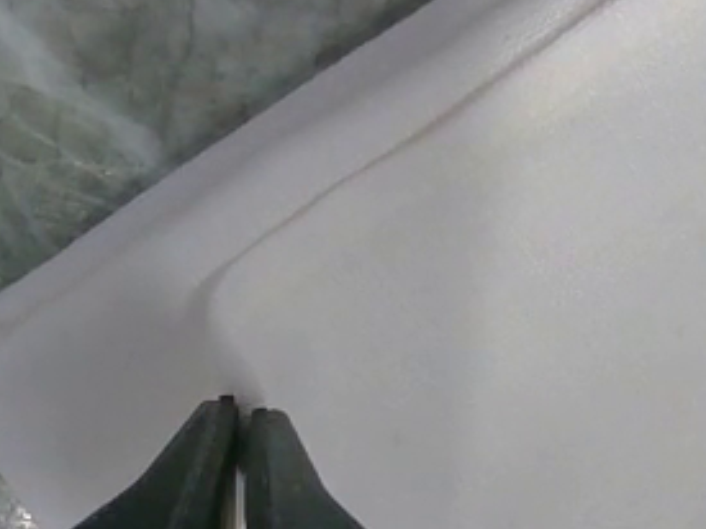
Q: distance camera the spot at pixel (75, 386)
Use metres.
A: 0.173m.
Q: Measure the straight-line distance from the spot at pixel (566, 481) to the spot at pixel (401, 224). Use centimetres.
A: 5.8cm.
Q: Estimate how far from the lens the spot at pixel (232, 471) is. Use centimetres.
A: 12.5cm.
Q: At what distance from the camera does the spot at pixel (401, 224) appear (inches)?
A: 6.7in.
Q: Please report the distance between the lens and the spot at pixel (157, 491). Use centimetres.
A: 10.5cm.
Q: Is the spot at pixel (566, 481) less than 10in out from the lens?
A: Yep.
